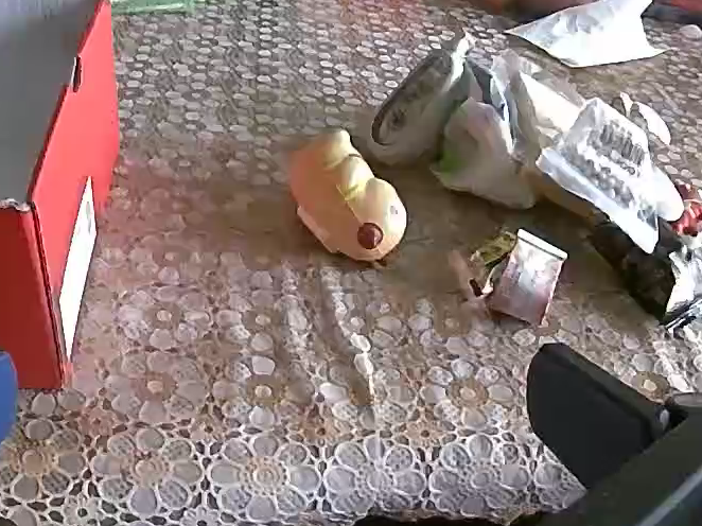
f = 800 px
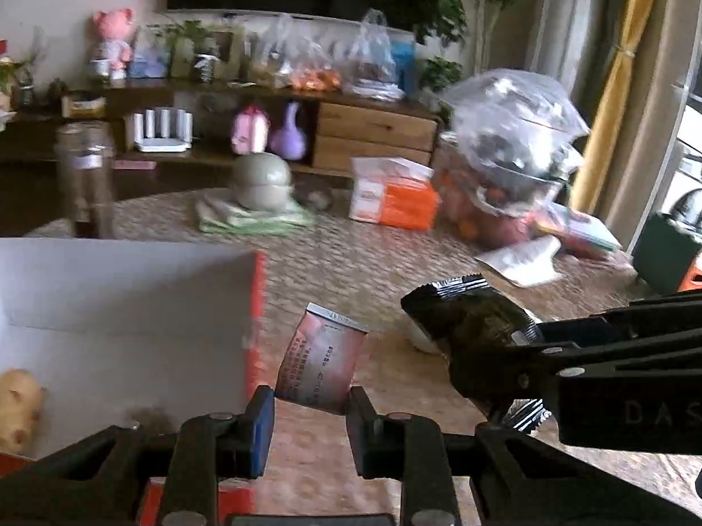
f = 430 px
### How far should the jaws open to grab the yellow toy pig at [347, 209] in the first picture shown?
Somewhere near 47 mm.

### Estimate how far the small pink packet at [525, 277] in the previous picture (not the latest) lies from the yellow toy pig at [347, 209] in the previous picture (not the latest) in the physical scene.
Just about 100 mm.

